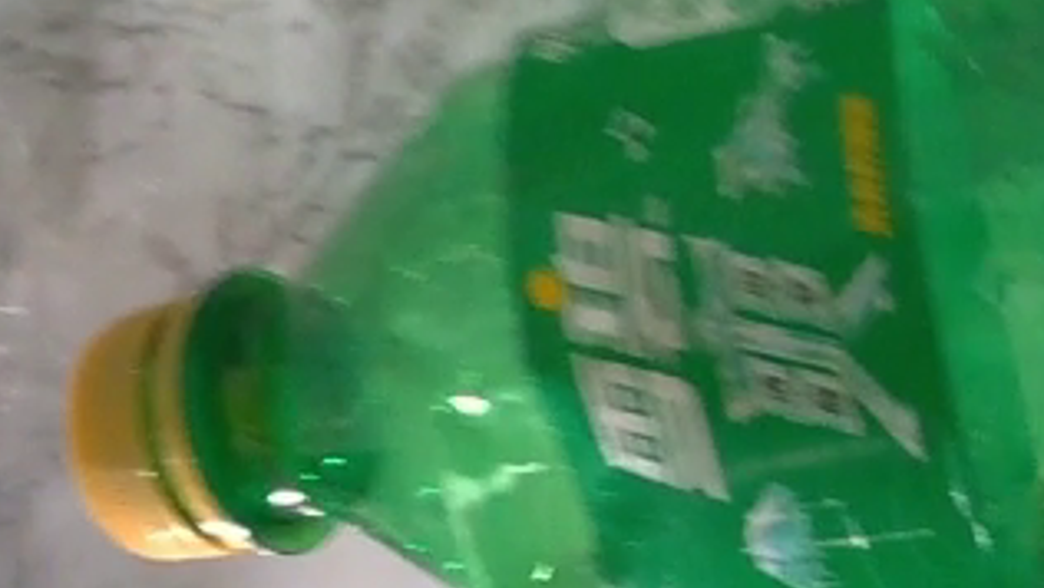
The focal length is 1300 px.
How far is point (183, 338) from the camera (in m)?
0.141
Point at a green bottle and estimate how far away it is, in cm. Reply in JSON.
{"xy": [979, 265], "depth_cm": 9.0}
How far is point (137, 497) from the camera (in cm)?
14.0
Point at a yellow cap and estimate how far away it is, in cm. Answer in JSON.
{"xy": [130, 447], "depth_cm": 13.9}
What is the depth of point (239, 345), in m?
0.140
